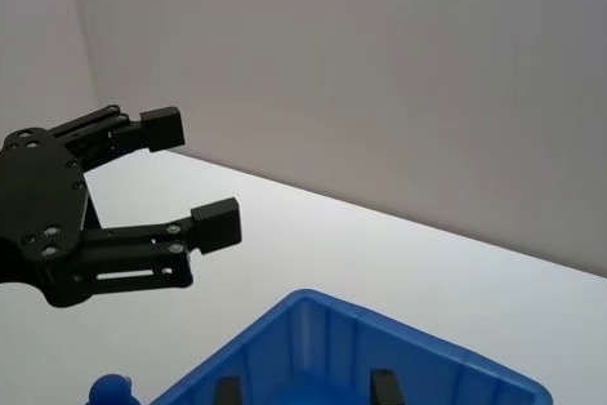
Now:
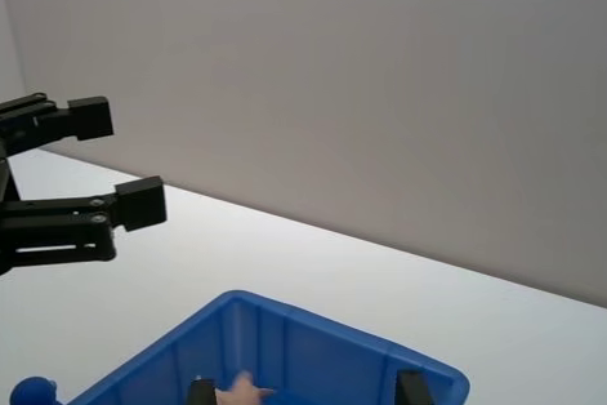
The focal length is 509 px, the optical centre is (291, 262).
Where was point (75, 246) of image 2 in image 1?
[152, 272]
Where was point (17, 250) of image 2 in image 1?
[97, 277]
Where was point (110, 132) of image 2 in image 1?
[182, 142]
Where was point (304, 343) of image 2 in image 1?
[375, 346]
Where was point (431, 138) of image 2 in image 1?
[507, 120]
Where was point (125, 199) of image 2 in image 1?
[201, 223]
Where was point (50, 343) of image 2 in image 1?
[124, 337]
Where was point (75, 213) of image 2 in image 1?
[153, 242]
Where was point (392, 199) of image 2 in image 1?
[463, 184]
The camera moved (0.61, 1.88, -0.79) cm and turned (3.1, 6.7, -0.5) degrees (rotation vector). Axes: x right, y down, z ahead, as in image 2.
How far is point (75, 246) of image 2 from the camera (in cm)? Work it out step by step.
Match in image 1: (152, 272)
Lens distortion: small
Corrected for the turn = (152, 272) rotated by (-3.1, -6.7, 0.5) degrees = (85, 299)
Disparity in y = 299 − 246 = 53 px
Pixels from centre = 299 − 262 = 37 px
Depth = (focal length × move down − pixels from centre × move ahead) / disparity = (509 × 1.88 − 37 × (-0.79)) / 53 = (956.92 − (-29.23)) / 53 = 986.15 / 53 = 18.6 cm
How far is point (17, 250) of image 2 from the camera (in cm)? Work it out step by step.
Match in image 1: (97, 277)
Lens distortion: small
Corrected for the turn = (97, 277) rotated by (-3.1, -6.7, 0.5) degrees = (24, 304)
Disparity in y = 304 − 250 = 54 px
Pixels from centre = 304 − 262 = 42 px
Depth = (focal length × move down − pixels from centre × move ahead) / disparity = (509 × 1.88 − 42 × (-0.79)) / 54 = (956.92 − (-33.18)) / 54 = 990.1 / 54 = 18.3 cm
